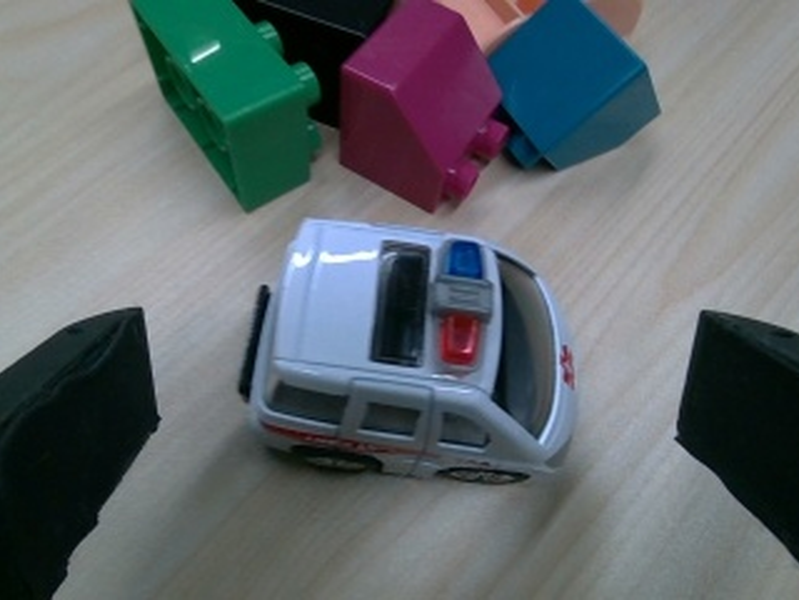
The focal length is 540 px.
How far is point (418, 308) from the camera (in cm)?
9.4
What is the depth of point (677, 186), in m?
0.146
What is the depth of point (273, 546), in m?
0.104
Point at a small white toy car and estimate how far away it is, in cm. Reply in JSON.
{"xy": [408, 363], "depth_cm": 9.0}
